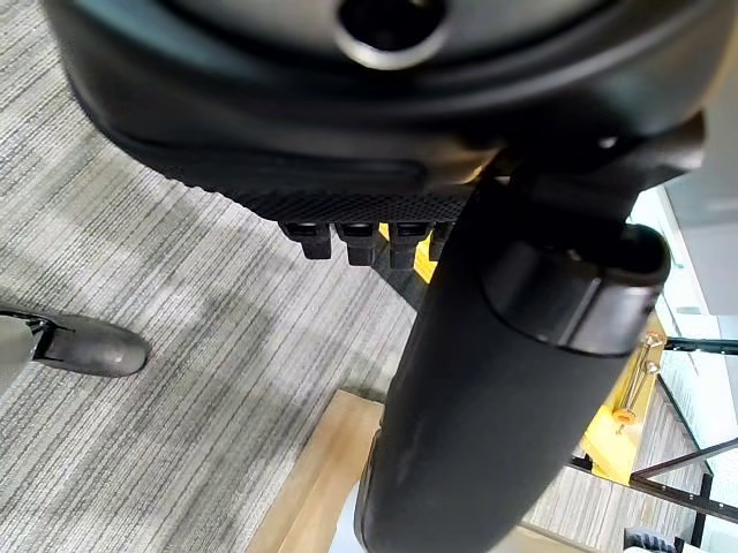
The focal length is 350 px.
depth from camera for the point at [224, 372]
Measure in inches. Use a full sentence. In this image, the depth of the point at [224, 372] is roughly 20.2 inches.
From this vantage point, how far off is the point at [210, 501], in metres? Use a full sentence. From the lens, the point at [210, 501] is about 0.495 metres away.
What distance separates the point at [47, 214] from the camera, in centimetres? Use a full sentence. The distance from the camera to the point at [47, 214] is 41.9 centimetres.
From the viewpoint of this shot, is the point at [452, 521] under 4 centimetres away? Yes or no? no
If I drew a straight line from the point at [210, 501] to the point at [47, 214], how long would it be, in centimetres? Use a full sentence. The Euclidean distance from the point at [210, 501] to the point at [47, 214] measures 43.3 centimetres.
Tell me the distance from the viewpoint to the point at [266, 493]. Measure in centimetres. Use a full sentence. The point at [266, 493] has a depth from the camera of 54.0 centimetres.
